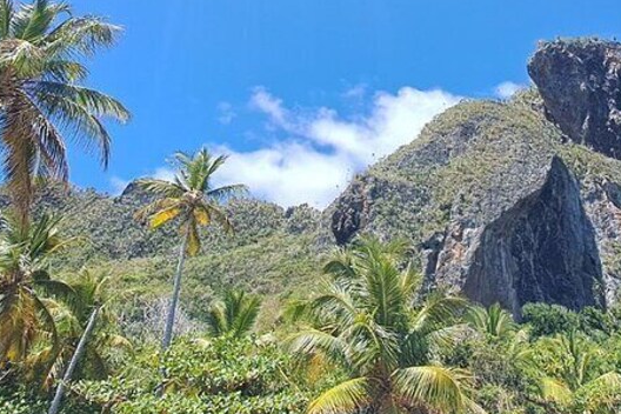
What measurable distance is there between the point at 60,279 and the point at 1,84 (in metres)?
7.75

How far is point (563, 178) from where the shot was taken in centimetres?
5757

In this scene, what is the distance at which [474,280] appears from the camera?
4523 cm

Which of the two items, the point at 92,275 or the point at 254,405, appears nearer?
the point at 254,405

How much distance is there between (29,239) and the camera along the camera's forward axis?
16927 mm

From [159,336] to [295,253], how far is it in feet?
107

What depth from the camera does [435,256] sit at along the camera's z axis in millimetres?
47662

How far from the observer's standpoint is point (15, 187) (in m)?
12.6

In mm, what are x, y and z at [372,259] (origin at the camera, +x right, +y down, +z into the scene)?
(1577, 1312, 13949)

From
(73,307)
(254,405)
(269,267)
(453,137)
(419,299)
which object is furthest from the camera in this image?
(453,137)

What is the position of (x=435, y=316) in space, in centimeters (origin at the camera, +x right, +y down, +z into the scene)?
(308, 269, 1345)

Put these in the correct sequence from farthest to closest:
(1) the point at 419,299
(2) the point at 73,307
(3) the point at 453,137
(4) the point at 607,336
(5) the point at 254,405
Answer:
(3) the point at 453,137 → (4) the point at 607,336 → (1) the point at 419,299 → (2) the point at 73,307 → (5) the point at 254,405

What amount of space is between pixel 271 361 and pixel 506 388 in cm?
782

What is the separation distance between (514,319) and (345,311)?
38899 mm

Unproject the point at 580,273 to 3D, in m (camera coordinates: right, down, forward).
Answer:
(28.94, 7.17, 56.94)

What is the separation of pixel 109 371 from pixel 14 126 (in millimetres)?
10813

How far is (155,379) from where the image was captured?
44.0 feet

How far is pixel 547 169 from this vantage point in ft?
173

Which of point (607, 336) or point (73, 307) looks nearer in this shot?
point (73, 307)

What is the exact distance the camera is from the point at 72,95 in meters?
13.3

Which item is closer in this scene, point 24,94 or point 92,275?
point 24,94

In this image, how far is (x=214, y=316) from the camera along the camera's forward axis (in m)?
21.7

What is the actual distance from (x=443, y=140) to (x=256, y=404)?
6591 centimetres
